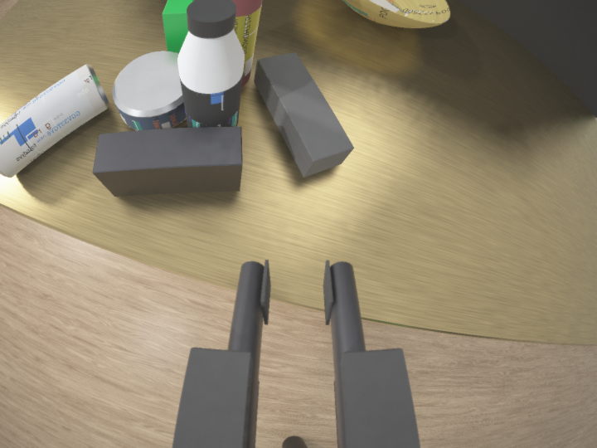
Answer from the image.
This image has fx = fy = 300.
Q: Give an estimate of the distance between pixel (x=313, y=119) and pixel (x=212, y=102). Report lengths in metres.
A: 0.096 metres
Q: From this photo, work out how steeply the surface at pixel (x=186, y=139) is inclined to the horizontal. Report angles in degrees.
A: 0 degrees
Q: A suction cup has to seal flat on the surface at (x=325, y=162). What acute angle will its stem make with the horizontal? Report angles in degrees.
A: 0 degrees
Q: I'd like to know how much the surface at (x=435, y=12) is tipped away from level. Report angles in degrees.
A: 50 degrees
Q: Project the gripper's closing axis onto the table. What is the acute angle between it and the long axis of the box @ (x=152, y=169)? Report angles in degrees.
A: 6 degrees
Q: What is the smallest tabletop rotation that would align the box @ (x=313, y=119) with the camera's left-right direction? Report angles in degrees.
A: 64 degrees
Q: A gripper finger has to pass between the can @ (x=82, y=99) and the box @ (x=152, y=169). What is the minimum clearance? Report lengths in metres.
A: 0.054 metres
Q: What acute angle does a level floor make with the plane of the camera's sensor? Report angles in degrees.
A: 20 degrees
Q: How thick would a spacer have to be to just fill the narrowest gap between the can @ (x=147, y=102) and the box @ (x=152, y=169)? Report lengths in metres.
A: 0.028 metres
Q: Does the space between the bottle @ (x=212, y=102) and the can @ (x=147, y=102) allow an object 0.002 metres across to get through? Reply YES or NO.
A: YES
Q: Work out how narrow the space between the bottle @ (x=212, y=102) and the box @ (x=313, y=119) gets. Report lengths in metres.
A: 0.036 metres
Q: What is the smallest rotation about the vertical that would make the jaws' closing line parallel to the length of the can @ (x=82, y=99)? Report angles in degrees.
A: 38 degrees
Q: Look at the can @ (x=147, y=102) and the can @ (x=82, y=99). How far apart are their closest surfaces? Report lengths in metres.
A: 0.007 metres
